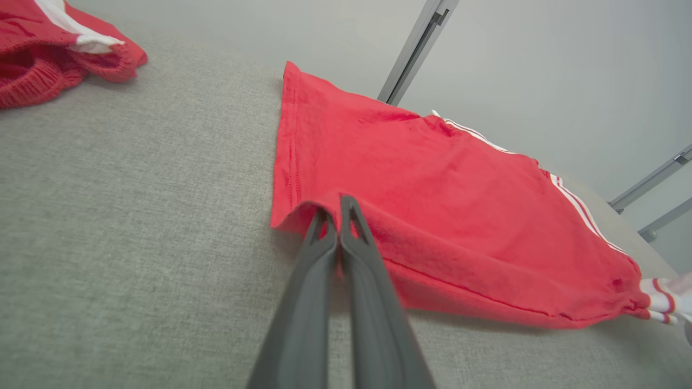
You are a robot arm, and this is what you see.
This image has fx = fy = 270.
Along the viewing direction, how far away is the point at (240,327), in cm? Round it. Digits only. 13
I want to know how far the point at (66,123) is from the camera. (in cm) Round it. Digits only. 16
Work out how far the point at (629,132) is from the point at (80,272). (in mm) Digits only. 1281
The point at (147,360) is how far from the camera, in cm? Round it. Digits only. 11
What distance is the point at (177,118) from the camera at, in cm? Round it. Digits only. 20
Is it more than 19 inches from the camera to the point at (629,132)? Yes.
